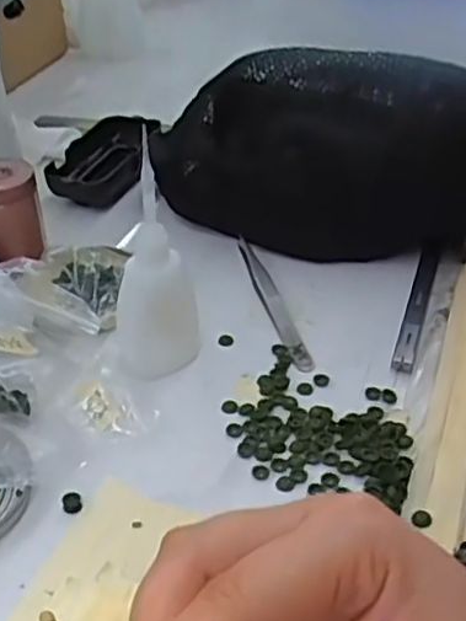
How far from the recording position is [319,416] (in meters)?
0.373

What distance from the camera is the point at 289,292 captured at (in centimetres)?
45.9

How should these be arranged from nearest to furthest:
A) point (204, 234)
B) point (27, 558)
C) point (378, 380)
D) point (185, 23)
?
point (27, 558) → point (378, 380) → point (204, 234) → point (185, 23)

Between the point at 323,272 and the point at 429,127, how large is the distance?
0.335 feet

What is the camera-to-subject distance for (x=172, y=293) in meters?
0.386

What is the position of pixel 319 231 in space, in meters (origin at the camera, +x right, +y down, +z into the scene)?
(0.052, -0.047, 0.474)

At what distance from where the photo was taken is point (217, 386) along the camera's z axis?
0.396 m

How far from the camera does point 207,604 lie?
0.174 meters

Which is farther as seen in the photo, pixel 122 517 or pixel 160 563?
pixel 122 517

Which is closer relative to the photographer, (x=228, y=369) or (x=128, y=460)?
(x=128, y=460)

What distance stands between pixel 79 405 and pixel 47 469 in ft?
0.156

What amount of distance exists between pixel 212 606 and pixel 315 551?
0.095ft

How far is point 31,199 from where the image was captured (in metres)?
0.463

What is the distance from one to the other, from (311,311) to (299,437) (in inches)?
4.07

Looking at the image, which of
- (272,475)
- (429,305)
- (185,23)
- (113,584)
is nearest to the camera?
(113,584)

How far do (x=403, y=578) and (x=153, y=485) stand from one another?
0.172m

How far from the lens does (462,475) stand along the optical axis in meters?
0.340

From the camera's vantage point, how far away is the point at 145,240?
0.374 metres

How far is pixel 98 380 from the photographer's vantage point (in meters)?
0.391

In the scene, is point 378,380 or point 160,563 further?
point 378,380

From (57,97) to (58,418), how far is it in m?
0.475

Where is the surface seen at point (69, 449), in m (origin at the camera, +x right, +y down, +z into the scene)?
(-0.076, 0.065, 0.347)

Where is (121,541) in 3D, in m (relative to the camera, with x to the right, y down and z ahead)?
(-0.048, 0.099, 0.316)
